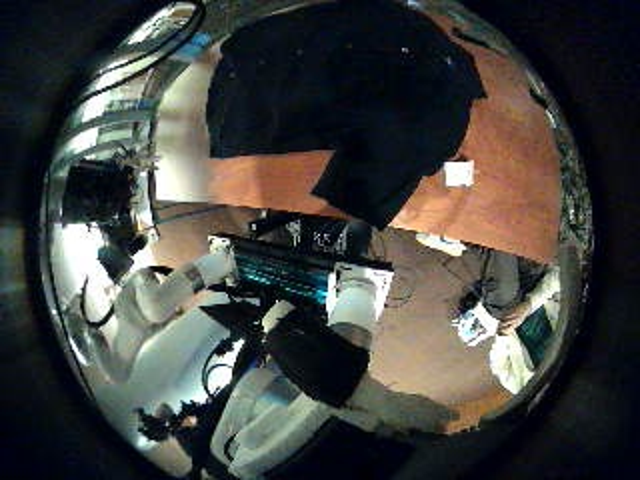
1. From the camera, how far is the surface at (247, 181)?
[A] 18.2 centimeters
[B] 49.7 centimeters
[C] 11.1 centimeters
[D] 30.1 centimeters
D
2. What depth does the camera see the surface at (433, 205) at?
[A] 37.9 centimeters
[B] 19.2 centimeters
B
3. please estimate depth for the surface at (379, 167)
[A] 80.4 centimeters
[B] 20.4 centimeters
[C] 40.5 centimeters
B
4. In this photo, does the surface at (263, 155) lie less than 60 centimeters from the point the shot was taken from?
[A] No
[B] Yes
B
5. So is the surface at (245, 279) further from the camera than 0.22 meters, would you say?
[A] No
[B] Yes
B
